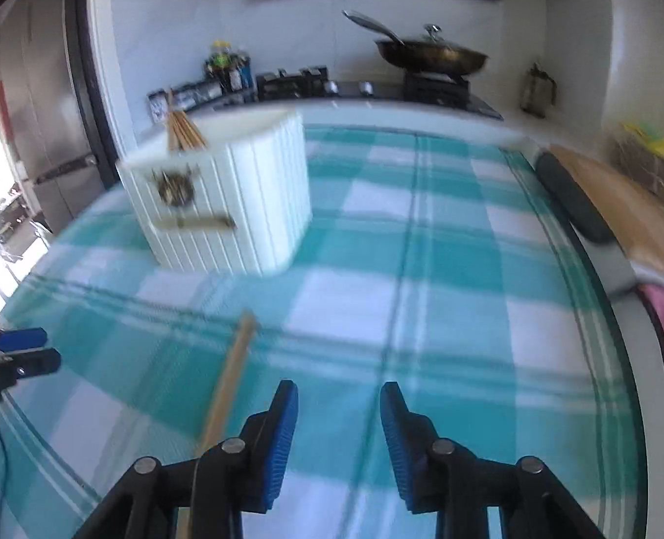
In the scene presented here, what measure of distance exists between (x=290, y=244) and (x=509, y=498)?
0.824 ft

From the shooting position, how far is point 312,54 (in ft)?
3.147

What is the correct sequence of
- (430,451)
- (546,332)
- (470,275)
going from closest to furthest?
(430,451) < (546,332) < (470,275)

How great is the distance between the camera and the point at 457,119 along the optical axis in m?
0.518

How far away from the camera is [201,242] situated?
252mm

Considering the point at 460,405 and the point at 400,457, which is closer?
the point at 400,457

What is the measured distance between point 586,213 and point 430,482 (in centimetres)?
35.8

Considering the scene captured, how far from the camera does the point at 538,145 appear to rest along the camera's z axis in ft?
1.381

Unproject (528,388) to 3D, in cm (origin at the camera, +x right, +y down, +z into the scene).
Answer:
(14.1, 8.0, 16.8)

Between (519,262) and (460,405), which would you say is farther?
(519,262)

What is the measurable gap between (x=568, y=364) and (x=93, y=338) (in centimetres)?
42.9

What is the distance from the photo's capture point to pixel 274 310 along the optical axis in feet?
0.780

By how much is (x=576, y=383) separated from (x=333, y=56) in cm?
121.9

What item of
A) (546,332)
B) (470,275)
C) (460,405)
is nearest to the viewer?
(460,405)

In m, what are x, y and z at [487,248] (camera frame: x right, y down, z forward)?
(0.161, -0.026, 0.285)

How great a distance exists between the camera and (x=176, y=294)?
0.848 ft

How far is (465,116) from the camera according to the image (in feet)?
1.765

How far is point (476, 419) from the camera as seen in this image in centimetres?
15.8

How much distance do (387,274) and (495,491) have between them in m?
0.216

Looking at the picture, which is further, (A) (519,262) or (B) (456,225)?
(B) (456,225)

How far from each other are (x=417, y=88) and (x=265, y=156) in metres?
0.692

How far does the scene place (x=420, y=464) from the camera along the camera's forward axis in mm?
64

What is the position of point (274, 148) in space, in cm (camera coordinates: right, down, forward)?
(-4.2, -9.1, 20.9)
